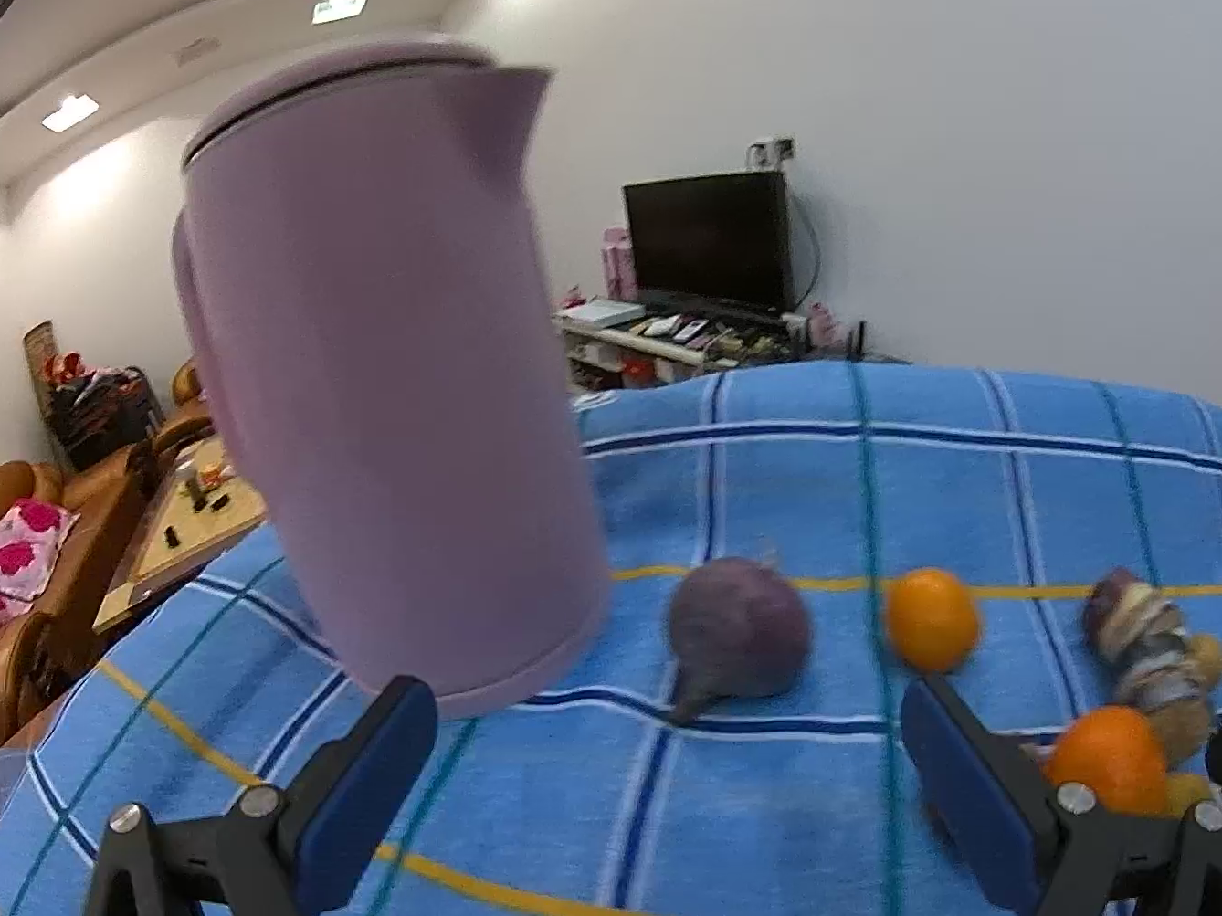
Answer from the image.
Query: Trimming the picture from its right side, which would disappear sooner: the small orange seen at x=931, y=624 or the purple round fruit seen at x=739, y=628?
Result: The small orange.
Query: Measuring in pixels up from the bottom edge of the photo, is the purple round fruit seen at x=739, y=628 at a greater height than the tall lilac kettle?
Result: No.
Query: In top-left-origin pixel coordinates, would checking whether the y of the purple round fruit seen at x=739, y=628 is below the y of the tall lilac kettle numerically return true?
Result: No.
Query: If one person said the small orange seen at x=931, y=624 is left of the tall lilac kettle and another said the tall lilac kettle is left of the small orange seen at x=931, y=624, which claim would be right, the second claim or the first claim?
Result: The second claim.
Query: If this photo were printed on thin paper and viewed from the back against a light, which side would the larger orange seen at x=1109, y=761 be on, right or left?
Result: Left.
